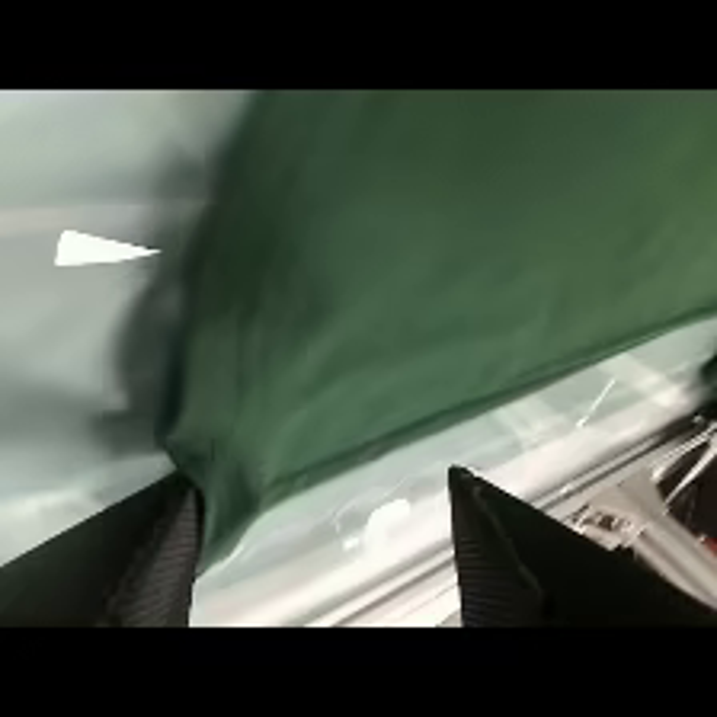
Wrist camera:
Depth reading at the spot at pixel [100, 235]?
12.3 centimetres.
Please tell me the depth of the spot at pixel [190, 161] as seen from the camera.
12.4 centimetres.
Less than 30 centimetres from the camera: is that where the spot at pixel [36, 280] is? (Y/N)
Y.
